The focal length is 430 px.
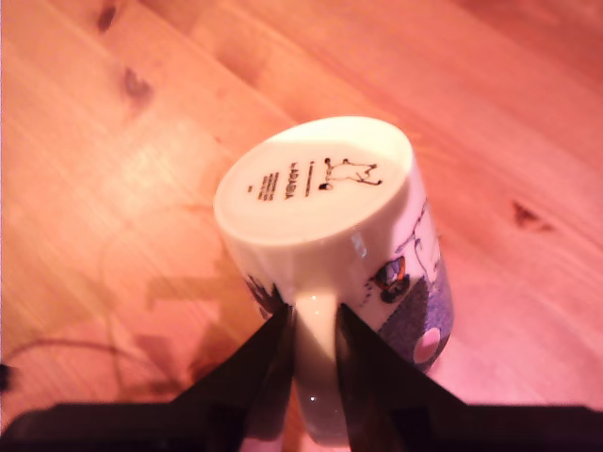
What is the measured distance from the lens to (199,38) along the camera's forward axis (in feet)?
1.109

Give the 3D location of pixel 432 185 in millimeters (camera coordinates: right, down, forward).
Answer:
(84, -27, 288)

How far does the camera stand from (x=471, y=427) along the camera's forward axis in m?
0.054

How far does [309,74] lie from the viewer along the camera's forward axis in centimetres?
31.8

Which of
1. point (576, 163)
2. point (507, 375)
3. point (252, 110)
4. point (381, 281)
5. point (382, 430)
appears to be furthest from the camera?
point (252, 110)

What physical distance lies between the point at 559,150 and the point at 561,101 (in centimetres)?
3.5

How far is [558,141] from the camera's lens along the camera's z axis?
0.928 feet

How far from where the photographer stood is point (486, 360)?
0.855 ft

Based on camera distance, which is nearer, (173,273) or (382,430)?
(382,430)

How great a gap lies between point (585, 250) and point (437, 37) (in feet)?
0.578

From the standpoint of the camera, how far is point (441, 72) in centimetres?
30.4

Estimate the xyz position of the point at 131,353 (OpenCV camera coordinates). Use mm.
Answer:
(-119, 87, 291)

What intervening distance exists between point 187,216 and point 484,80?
0.228 m

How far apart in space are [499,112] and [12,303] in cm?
36.8

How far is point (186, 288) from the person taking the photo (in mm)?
296

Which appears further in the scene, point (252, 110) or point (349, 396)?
point (252, 110)

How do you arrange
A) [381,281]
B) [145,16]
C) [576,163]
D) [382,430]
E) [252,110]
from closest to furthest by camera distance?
[382,430] → [381,281] → [576,163] → [252,110] → [145,16]

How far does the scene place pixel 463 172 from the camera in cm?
28.7

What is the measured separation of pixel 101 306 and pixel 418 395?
27.6 cm

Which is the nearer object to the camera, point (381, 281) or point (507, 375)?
point (381, 281)

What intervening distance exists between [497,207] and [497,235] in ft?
0.062

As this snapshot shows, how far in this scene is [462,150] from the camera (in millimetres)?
290

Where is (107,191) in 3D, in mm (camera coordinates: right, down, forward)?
(-148, -25, 320)
